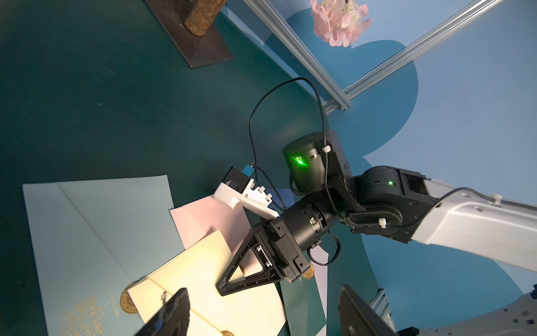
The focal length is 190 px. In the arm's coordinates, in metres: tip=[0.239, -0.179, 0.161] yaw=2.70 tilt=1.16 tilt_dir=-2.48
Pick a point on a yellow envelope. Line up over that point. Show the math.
Yellow envelope: at (197, 271)
Spot straight below the gripper: (156, 290)
Gap right in the picture ≈ 0.040 m
Gap up in the picture ≈ 0.019 m
Picture right, in the arm's axes = (cos(yaw), sin(yaw)) = (cos(2.70), sin(2.70)) = (-0.904, 0.427)
Picture up, in the arm's axes = (-sin(yaw), cos(yaw)) = (-0.427, -0.904)
Move = gap right · picture right + gap up · picture up = 0.040 · (-0.904, 0.427) + 0.019 · (-0.427, -0.904) = (-0.044, 0.000) m
Goal = tip + move = (0.239, -0.179) + (-0.044, 0.000) = (0.195, -0.179) m
Length of the move = √((-0.044)² + 0.000²) = 0.044 m
Lined up before moving (within 0.02 m)? 0.044 ≥ 0.02, so no
